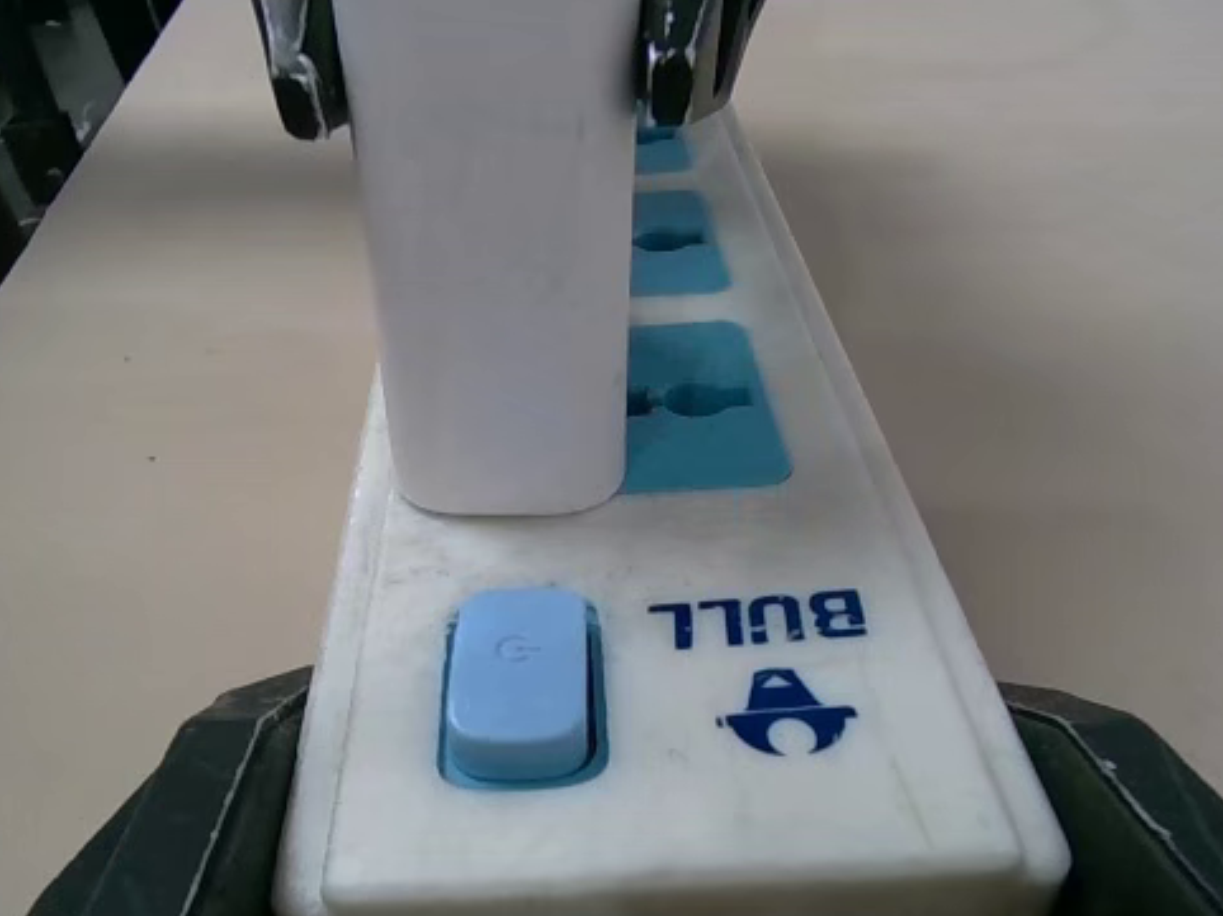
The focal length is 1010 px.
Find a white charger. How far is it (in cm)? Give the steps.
Position in the image: (498, 280)
Opposite edges: (371, 256), (627, 256)
Size in pixels = 627 - 371 = 256 px
Physical size: about 2.1 cm
Depth = focal length * physical size / size in pixels = 1010 * 2.1 / 256 = 8.3 cm
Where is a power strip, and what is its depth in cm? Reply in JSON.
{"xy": [775, 610], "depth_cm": 8.2}
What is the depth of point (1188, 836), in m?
0.063
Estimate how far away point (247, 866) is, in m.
0.066
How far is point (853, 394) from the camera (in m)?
0.106
